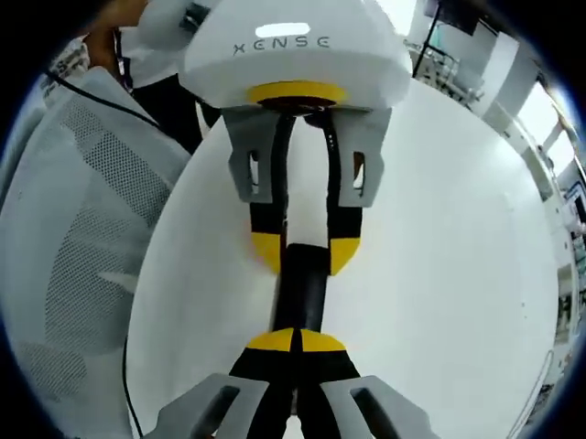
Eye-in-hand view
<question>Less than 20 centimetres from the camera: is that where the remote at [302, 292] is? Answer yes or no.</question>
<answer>yes</answer>
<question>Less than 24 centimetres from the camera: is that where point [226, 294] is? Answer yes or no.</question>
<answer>yes</answer>
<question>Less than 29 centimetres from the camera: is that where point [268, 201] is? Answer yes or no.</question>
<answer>yes</answer>
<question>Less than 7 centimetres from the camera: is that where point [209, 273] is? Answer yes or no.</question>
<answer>no</answer>
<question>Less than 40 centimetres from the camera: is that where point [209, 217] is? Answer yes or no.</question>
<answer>yes</answer>
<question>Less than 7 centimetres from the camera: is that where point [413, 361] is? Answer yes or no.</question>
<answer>no</answer>
